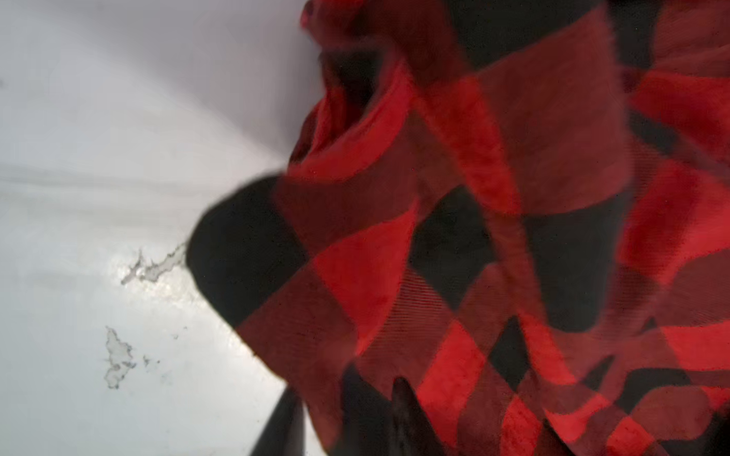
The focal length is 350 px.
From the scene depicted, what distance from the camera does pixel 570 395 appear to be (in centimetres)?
19.4

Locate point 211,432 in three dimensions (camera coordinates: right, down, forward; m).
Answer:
(-0.076, 0.093, 0.175)

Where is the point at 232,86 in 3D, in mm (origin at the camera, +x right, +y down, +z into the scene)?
(-50, -50, 126)

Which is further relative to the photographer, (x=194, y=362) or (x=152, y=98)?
(x=194, y=362)

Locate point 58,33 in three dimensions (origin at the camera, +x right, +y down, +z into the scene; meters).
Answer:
(-0.102, -0.061, 0.108)

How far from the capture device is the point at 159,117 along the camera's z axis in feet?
0.41

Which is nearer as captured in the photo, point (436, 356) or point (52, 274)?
point (52, 274)

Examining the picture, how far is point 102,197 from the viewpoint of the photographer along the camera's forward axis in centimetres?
12.8

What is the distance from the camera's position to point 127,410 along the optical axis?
0.16 m

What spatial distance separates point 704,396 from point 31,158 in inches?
14.75

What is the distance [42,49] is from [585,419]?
0.30 metres

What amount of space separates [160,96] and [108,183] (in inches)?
1.46

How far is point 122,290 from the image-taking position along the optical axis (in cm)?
14.1

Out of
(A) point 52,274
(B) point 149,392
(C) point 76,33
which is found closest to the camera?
(C) point 76,33

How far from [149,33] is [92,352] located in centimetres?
12.4

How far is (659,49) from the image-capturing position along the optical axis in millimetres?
166

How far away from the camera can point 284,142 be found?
0.450 ft

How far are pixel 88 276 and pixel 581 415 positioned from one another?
10.21 inches

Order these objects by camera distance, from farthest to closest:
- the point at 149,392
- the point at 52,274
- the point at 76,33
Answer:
the point at 149,392, the point at 52,274, the point at 76,33

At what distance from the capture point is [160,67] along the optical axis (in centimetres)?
11.8

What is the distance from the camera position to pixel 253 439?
183 millimetres

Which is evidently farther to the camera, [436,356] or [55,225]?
[436,356]

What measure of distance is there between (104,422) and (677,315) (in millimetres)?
273
